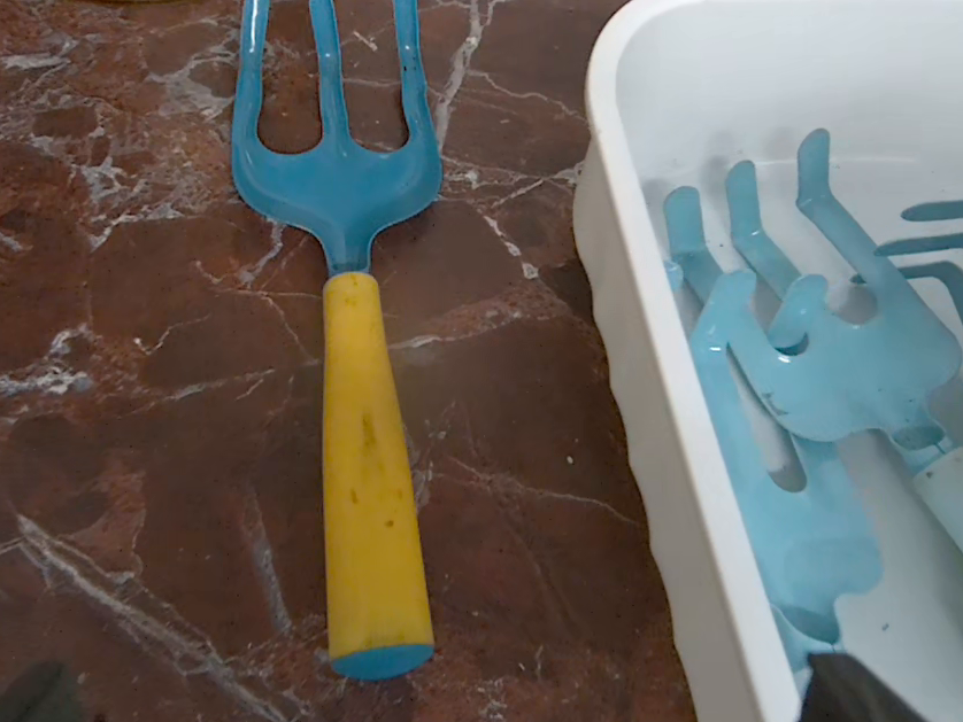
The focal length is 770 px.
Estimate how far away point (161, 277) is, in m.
0.24
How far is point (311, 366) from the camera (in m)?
0.23
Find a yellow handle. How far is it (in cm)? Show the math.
Location: (378, 587)
Endpoints: (365, 274), (382, 677)
Size in pixels = √((382 - 365)² + (677 - 274)²) = 403 px
Actual size ≈ 10.1 cm
Distance from the camera = focal length × actual size / size in pixels = 770 × 10.1 / 403 = 19.3 cm
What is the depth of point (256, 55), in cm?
28.0
